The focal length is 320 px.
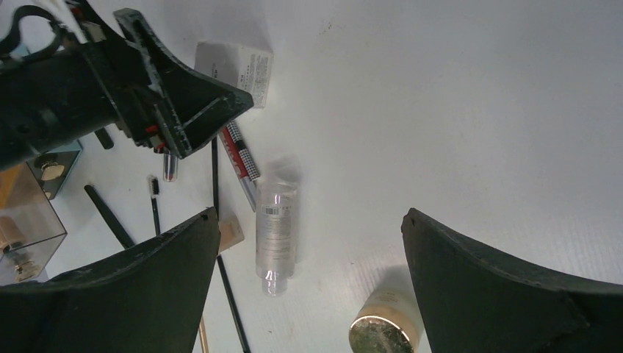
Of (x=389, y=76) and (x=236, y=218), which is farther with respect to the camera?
(x=236, y=218)

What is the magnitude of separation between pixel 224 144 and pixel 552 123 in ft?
0.959

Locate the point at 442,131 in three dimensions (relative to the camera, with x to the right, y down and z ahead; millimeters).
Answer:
(100, -35, 247)

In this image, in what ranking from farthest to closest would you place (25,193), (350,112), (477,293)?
(25,193)
(350,112)
(477,293)

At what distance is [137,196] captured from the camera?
1.520 ft

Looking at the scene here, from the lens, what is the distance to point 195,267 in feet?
0.383

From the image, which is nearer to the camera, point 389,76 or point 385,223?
point 389,76

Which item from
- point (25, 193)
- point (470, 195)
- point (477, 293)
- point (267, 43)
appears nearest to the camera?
point (477, 293)

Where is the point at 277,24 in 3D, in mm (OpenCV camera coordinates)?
(-35, -145, 301)

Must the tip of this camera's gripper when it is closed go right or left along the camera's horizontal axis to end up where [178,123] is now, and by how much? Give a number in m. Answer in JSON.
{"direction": "left", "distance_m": 0.094}

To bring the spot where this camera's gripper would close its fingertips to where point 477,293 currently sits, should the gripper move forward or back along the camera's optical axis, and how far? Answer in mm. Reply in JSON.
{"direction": "back", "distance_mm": 67}

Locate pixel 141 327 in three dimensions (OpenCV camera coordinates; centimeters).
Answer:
(-4.4, 3.9, 8.1)

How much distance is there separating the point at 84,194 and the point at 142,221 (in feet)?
0.517

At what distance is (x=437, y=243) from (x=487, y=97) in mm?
167

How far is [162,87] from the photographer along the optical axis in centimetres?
20.5

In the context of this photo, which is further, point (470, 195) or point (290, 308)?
point (290, 308)

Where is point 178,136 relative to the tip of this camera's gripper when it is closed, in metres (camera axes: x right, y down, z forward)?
(-0.096, -0.045, 0.076)

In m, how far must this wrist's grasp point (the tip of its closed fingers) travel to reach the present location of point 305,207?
0.174

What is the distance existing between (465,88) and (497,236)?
115 mm

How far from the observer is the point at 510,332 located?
0.069 meters

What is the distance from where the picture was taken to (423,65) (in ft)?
0.804

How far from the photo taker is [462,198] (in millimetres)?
249

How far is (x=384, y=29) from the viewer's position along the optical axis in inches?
10.02

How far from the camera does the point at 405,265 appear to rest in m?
0.282

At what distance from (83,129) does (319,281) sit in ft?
0.806

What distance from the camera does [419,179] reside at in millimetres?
262

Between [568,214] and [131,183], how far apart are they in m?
0.511
